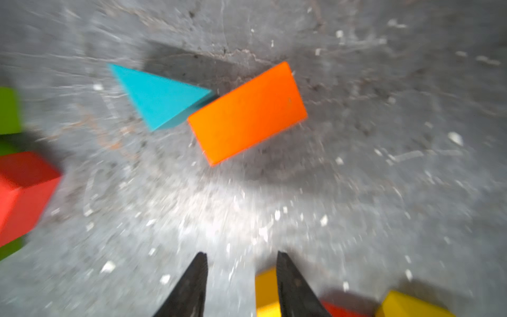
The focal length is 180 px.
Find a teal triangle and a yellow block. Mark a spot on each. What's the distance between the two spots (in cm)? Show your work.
Teal triangle: pixel (166, 100), depth ≈ 9.5 cm
Yellow block: pixel (400, 305), depth ≈ 13.8 cm
Offset in the image plane ≈ 21.2 cm
Depth offset = 13.8 − 9.5 = 4.3 cm
Straight-line distance = √(offset in the image plane² + depth offset²) = √(21.2² + 4.3²) = 21.6 cm
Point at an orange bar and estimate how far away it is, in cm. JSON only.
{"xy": [263, 107], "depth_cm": 9.4}
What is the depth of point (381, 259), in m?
0.14
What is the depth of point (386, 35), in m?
0.11
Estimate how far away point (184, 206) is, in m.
0.14
